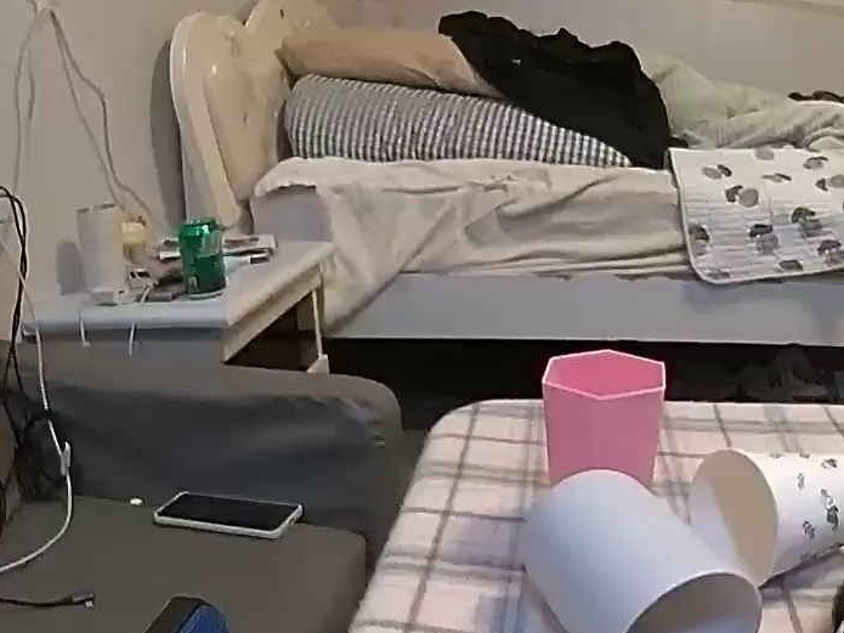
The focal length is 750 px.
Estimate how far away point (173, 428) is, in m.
0.790
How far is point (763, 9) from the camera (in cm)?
257.1
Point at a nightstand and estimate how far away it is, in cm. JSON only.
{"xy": [197, 305], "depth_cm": 99.7}
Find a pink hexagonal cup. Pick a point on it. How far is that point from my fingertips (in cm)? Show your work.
Where the fingertips would meet: pixel (529, 589), depth ≈ 13.1 cm
Pink hexagonal cup: pixel (604, 429), depth ≈ 36.9 cm
Ahead = object depth - fingertip depth = 36.9 - 13.1 = 23.8 cm
Right of the fingertips ≈ 3.6 cm
Down from the fingertips ≈ -1.7 cm
Distance = √(ahead² + right² + down²) = √(23.8² + 3.6² + (-1.7)²) = 24.1 cm
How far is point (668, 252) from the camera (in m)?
1.455
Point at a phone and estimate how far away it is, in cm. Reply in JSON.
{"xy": [227, 514], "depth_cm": 77.3}
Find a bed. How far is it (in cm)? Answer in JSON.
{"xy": [669, 244], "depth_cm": 145.3}
